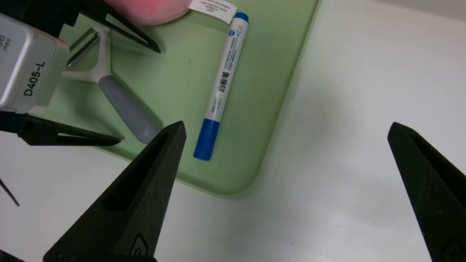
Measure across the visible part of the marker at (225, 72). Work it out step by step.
Real size ≈ 14.3 cm
Opposite edges: (201, 159), (243, 13)
Apparent size = √((243 − 201)² + (159 − 13)²) = 152 px
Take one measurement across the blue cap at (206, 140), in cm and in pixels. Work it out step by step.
Real size ≈ 3.8 cm
Opposite edges: (201, 159), (212, 120)
Apparent size = √((212 − 201)² + (159 − 120)²) = 41 px
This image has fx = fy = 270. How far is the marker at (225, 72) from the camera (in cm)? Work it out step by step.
Depth = focal length × real size ÷ apparent size = 270 × 14.3 ÷ 152 = 25.4 cm
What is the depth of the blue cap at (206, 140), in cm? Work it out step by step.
Depth = focal length × real size ÷ apparent size = 270 × 3.8 ÷ 41 = 25.0 cm
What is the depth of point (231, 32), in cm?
24.9
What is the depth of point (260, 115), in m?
0.26
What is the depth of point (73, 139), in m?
0.23
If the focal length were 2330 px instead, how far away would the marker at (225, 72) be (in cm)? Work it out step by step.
Depth = focal length × real size ÷ apparent size = 2330 × 14.3 ÷ 152 = 219.2 cm
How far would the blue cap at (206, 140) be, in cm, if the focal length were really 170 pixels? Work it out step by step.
Depth = focal length × real size ÷ apparent size = 170 × 3.8 ÷ 41 = 15.8 cm
